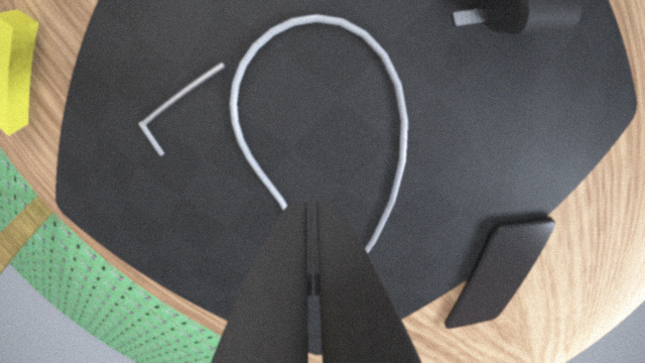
How far away from the viewer does the hex key near (172, 101) sit, in centimeters?
Answer: Looks like 13.1 cm.
Depth check: is point (556, 137) in front of the phone near (500, 269) from the camera's point of view? Answer yes or no.
Answer: yes
Depth-wise, point (138, 281) or point (62, 232): which comes first?
Answer: Point (138, 281) is the nearer one.
Roughly how far is the hex key near (172, 101) from the phone near (500, 269) in the actual scene, in centimeters?
Answer: They're about 27.5 cm apart.
What is the direct line distance between point (356, 169) and point (138, 281), in centimeters?
Answer: 24.8 cm
Can you tell how far point (195, 231) is from the camera, in centimeters?
Answer: Roughly 18.4 cm.
